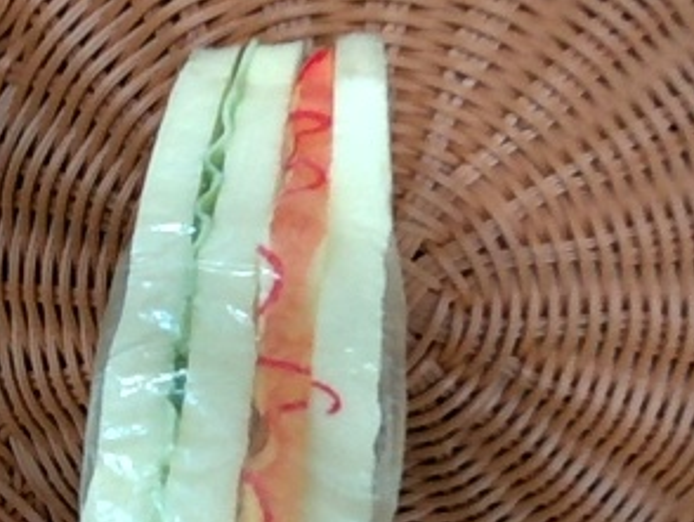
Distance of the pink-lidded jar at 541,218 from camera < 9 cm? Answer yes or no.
The camera can't see the pink-lidded jar from here.

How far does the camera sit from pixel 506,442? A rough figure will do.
24 cm

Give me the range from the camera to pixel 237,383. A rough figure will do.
16 cm

